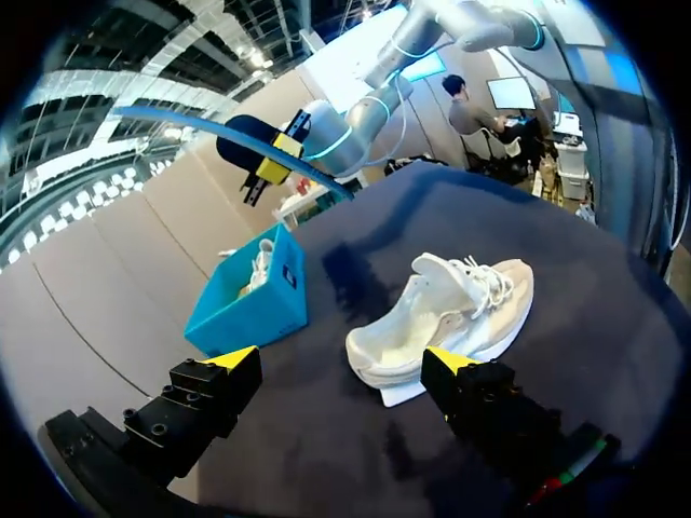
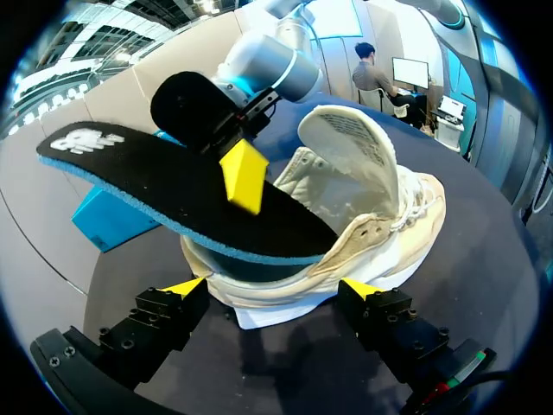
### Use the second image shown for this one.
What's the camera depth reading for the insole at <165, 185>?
Somewhere near 2.6 in.

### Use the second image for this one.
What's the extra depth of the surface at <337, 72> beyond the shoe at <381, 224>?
I'd say 56.9 in.

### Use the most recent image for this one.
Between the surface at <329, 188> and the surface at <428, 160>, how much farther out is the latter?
That's about 4.4 in.

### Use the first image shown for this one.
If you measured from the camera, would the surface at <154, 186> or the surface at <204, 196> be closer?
Should be the surface at <154, 186>.

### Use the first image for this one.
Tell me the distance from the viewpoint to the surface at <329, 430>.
The depth is 10.7 in.

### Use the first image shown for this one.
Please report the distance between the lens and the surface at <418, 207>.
25.1 in.

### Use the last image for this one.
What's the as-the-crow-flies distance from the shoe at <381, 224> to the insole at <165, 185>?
4.8 in

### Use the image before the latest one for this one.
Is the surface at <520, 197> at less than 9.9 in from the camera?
no

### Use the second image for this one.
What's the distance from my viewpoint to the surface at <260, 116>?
It's about 6.0 in away.

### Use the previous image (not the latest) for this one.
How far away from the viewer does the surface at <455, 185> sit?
Its depth is about 24.7 in.

